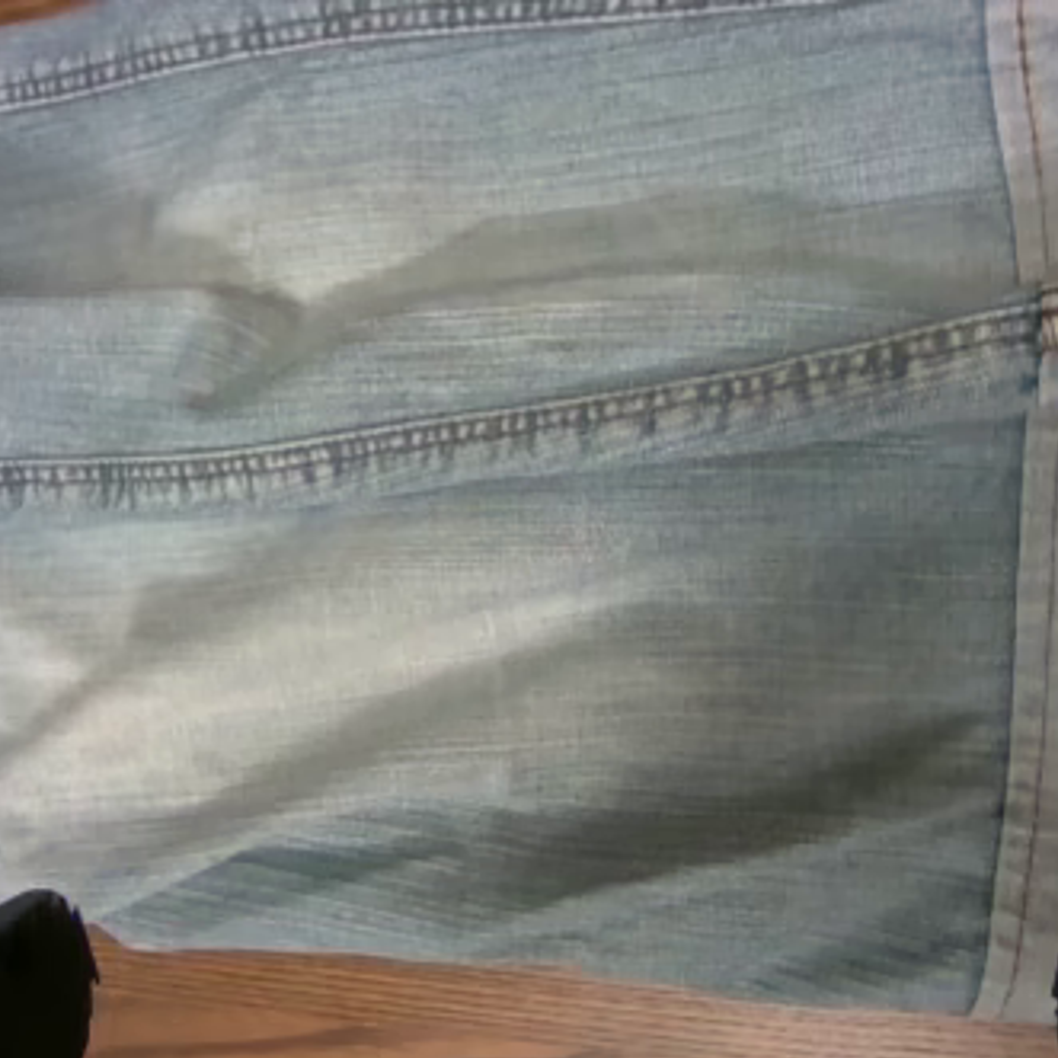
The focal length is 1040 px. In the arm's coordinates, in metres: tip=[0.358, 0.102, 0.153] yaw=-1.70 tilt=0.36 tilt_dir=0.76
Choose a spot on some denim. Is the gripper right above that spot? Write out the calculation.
Denim: pixel (385, 461)
Going straight down, the gripper lands at: (764, 584)
Offset right in the picture ~ -0.099 m
Offset up in the picture ~ 0.025 m
Picture right, in the arm's axes = (cos(yaw), sin(yaw)) = (cos(-1.70), sin(-1.70)) = (-0.129, -0.992)
Picture up, in the arm's axes = (-sin(yaw), cos(yaw)) = (0.992, -0.129)
Move = offset right * picture right + offset up * picture up = -0.099 * (-0.129, -0.992) + 0.025 * (0.992, -0.129) = (0.038, 0.095) m
New position = tip + move = (0.358, 0.102) + (0.038, 0.095) = (0.396, 0.197) m
Length of the move = sqrt(0.038**2 + 0.095**2) = 0.102 m
Lined up (within 0.02 m)? 0.102 >= 0.02, so no
